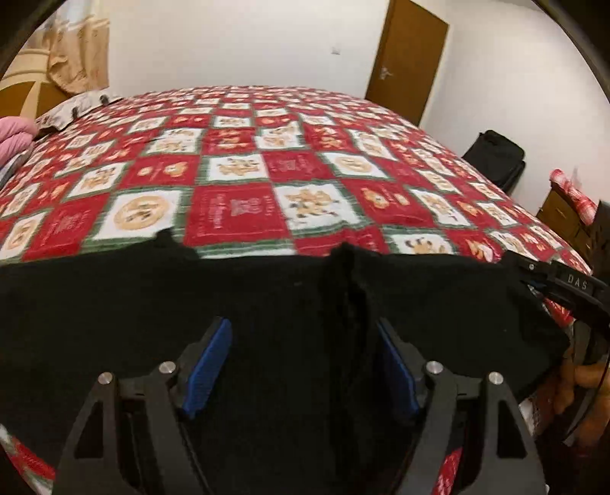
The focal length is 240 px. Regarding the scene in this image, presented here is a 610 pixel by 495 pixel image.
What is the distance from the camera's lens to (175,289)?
11.8 cm

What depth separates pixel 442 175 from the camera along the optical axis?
1.280ft

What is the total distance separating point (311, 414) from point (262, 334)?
0.047m

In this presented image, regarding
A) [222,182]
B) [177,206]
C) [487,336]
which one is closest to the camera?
[487,336]

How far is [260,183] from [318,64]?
7.303 ft

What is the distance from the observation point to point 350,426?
85mm

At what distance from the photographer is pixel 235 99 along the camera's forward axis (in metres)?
0.599

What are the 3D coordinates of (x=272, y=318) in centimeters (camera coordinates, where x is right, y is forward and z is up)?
(-1.4, 11.9, -3.0)

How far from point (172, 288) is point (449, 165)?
645mm

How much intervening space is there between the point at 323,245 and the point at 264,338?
0.315 feet

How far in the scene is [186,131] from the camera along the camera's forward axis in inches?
13.26

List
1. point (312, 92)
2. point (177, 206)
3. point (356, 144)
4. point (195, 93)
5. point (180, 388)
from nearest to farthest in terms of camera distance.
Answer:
point (180, 388) < point (177, 206) < point (356, 144) < point (195, 93) < point (312, 92)

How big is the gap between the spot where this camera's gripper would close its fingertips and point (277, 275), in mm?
29

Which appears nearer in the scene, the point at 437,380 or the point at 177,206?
the point at 437,380

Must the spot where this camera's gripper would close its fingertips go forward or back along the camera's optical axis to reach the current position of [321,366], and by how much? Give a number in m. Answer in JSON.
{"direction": "back", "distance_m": 0.025}

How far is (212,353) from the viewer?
0.085m

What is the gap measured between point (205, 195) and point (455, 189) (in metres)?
0.409

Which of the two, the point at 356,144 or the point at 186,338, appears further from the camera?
the point at 356,144

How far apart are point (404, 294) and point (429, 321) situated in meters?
0.025

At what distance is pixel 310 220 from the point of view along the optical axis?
0.673 feet

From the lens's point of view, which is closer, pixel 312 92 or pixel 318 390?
pixel 318 390

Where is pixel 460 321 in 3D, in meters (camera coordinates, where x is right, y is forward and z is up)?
(0.112, 0.129, -0.042)

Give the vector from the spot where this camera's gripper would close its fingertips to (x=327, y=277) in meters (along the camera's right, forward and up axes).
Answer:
(0.018, 0.006, 0.025)

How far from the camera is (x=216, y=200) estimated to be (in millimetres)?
206

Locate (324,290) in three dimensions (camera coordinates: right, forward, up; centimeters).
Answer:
(1.5, 13.2, -1.7)

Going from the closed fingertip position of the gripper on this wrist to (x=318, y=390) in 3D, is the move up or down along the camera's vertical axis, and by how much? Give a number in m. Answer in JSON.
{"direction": "down", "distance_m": 0.026}

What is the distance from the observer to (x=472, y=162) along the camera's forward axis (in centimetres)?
159.3
